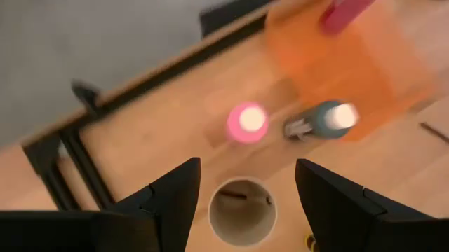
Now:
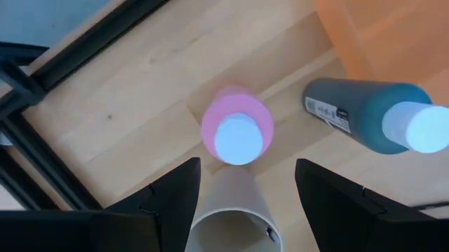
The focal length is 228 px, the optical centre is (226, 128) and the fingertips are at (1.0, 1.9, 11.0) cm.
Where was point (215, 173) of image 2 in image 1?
[220, 182]
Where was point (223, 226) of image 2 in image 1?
[229, 208]
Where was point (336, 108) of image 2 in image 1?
[303, 119]
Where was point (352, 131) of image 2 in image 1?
[313, 127]
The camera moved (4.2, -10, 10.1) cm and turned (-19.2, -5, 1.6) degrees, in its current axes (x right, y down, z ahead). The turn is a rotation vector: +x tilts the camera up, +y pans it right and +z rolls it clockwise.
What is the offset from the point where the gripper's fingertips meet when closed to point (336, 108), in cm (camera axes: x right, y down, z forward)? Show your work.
Match in image 1: (303, 119)
Lens distortion: small
With the camera's turn undone = (303, 119) rotated by (19.2, 5, -1.6) degrees = (332, 34)
Disparity in y = 34 - 108 = -74 px
Pixels from centre = 34 - 128 = -94 px
Depth = (focal length · move down - pixels from centre · move ahead) / disparity = (228 · (-10) - (-94) · 10.1) / (-74) = (-2280 - (-949.4)) / (-74) = -1330.6 / (-74) = 18.0 cm
Right of the camera = (x - centre x) · depth / focal length = (336 - 226) · 18.0 / 228 = 8.7 cm
Down from the camera = (y - centre y) · depth / focal length = (108 - 128) · 18.0 / 228 = -1.6 cm
From the fingertips = (right, down, depth) - fingertips = (8.7, -1.6, 18.0) - (1.0, 1.9, 11.0) = (7.7, -3.5, 7.0) cm
Between the fingers? no
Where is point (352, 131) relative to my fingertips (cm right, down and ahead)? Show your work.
Match in image 1: (313, 127)
Lens distortion: small
With the camera's turn undone = (313, 127) rotated by (19.2, 5, -1.6) degrees = (342, 43)
Disparity in y = 43 - 131 = -88 px
Pixels from centre = 43 - 128 = -85 px
Depth = (focal length · move down - pixels from centre · move ahead) / disparity = (228 · (-10) - (-85) · 10.1) / (-88) = (-2280 - (-858.5)) / (-88) = -1421.5 / (-88) = 16.2 cm
Right of the camera = (x - centre x) · depth / focal length = (352 - 226) · 16.2 / 228 = 9.0 cm
Down from the camera = (y - centre y) · depth / focal length = (131 - 128) · 16.2 / 228 = 0.2 cm
From the fingertips = (right, down, depth) - fingertips = (9.0, 0.2, 16.2) - (1.0, 1.9, 11.0) = (8.0, -1.7, 5.2) cm
Between the fingers? no
